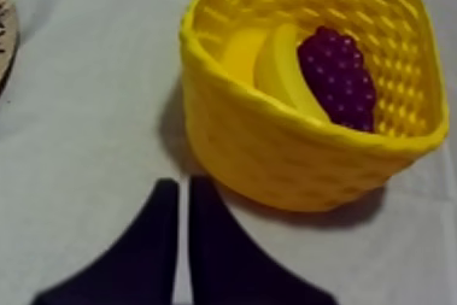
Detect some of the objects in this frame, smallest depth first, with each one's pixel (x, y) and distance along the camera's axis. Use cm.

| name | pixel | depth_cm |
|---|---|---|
| yellow banana | [277, 74] | 36.0 |
| purple grape bunch | [332, 64] | 36.9 |

